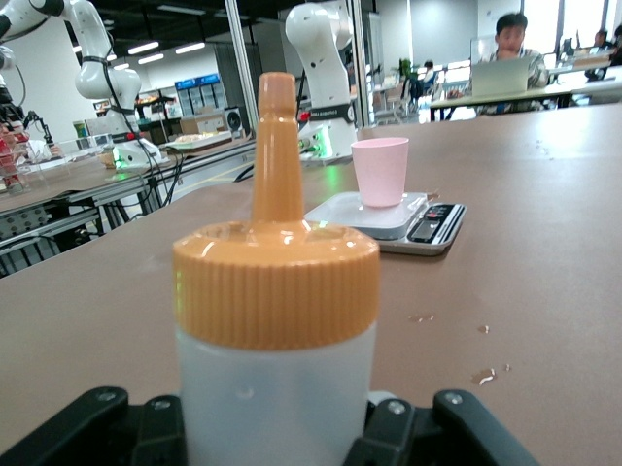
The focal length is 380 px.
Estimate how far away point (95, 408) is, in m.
0.092
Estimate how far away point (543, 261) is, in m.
0.388
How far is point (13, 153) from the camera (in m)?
1.383
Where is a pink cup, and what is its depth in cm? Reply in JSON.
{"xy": [380, 171], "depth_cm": 48.0}
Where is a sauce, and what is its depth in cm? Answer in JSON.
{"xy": [276, 340], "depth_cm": 7.0}
